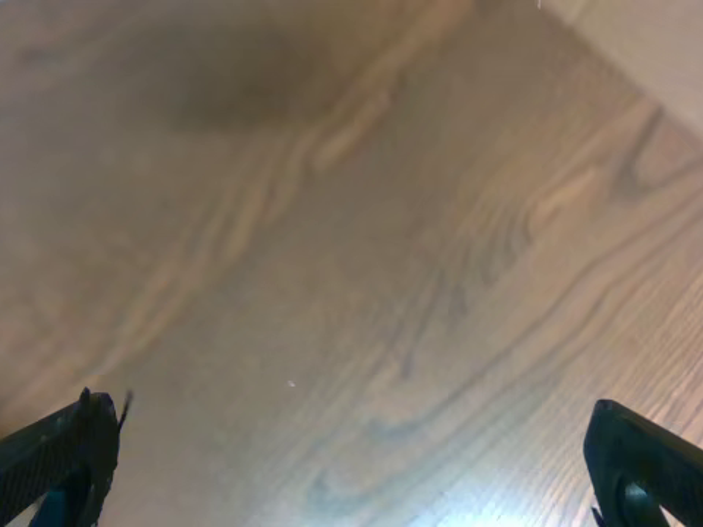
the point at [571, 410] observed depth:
399 millimetres
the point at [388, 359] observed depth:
402 millimetres
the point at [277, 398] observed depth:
395 millimetres
